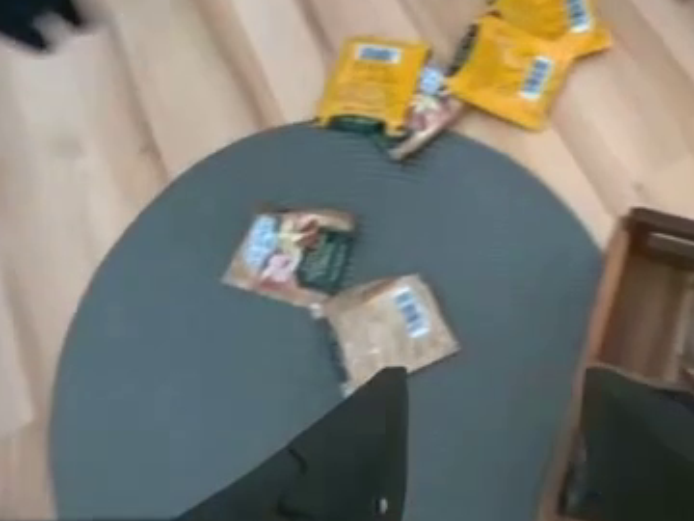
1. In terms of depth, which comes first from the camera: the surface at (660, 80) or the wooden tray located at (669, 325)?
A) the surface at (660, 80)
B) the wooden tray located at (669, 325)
B) the wooden tray located at (669, 325)
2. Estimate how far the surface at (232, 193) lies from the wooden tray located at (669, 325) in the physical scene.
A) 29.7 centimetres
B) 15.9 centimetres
A) 29.7 centimetres
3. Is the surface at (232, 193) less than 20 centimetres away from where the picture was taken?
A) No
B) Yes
A) No
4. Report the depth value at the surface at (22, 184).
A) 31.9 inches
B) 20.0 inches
B) 20.0 inches
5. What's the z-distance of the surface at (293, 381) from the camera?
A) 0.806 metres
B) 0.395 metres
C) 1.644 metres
B) 0.395 metres
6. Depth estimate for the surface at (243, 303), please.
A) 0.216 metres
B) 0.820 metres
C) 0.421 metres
C) 0.421 metres
